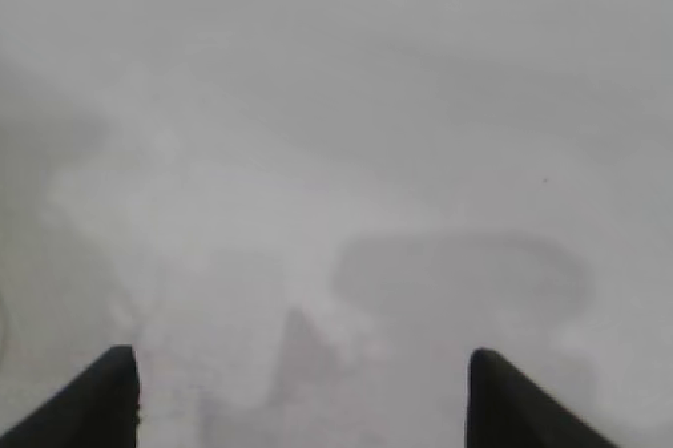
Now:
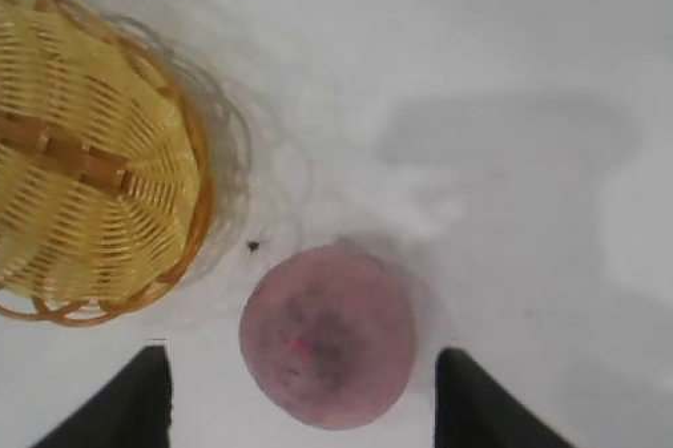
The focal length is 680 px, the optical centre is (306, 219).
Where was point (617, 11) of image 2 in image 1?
[454, 259]
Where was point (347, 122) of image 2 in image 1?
[213, 401]
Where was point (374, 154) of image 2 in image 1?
[244, 433]
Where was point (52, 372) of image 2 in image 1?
out of view
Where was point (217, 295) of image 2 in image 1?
out of view
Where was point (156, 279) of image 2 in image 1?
out of view
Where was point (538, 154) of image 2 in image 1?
[408, 413]
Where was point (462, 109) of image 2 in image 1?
[325, 373]
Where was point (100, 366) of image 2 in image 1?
out of view
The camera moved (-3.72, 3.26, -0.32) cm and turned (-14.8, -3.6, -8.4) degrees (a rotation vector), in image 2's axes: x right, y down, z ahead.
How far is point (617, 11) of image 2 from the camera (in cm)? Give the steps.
Same point in image 1: (454, 259)
Lens distortion: small
With the camera's turn undone = (454, 259) rotated by (14.8, 3.6, 8.4) degrees = (507, 107)
Parallax in x = 507 - 617 = -110 px
Pixels from centre = 507 - 306 = 201 px
Depth = (focal length * move right - pixels from centre * move ahead) / parallax = (680 * (-3.72) - 201 * (-0.32)) / (-110) = (-2529.6 - (-64.32)) / (-110) = -2465.28 / (-110) = 22.4 cm
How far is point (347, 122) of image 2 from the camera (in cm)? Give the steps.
Same point in image 1: (213, 401)
Lens distortion: small
With the camera's turn undone = (213, 401) rotated by (14.8, 3.6, 8.4) degrees = (247, 209)
Parallax in x = 247 - 347 = -100 px
Pixels from centre = 247 - 306 = -59 px
Depth = (focal length * move right - pixels from centre * move ahead) / parallax = (680 * (-3.72) - (-59) * (-0.32)) / (-100) = (-2529.6 - 18.88) / (-100) = -2548.48 / (-100) = 25.5 cm
